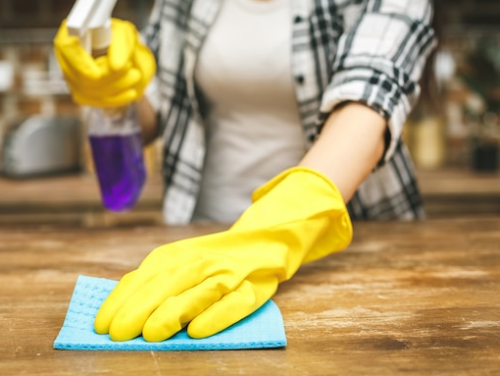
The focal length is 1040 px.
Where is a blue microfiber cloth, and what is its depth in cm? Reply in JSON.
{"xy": [225, 340], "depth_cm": 81.9}
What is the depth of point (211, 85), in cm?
125.8
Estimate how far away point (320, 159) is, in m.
0.99
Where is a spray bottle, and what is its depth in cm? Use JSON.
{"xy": [108, 122], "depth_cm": 115.5}
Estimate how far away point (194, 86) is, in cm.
127.1
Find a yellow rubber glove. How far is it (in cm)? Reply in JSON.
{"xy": [228, 263], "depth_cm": 87.7}
